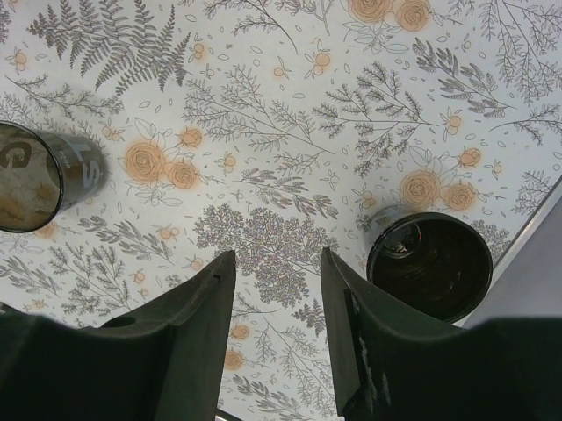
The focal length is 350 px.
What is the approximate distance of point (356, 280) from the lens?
0.109 meters

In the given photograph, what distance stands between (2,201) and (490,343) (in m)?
0.372

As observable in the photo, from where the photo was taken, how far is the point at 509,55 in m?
0.310

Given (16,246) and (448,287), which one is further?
(16,246)

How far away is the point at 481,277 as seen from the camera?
25.7 centimetres

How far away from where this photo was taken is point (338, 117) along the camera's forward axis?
1.088ft

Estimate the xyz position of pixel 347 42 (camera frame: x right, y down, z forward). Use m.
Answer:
(0.061, -0.158, 0.315)

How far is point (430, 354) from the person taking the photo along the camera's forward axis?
4.5 cm

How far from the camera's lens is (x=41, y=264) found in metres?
0.387

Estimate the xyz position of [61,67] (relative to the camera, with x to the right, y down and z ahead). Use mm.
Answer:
(-215, -144, 335)

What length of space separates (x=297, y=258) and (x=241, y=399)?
0.195 meters

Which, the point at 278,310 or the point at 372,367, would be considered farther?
the point at 278,310

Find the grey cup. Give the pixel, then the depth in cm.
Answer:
(39,175), 35.4 cm

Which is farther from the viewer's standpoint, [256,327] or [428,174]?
[256,327]

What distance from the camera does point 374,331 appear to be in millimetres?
68

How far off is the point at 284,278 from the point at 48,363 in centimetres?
34.4

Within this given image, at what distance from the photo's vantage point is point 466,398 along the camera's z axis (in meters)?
0.040

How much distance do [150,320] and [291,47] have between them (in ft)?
0.998
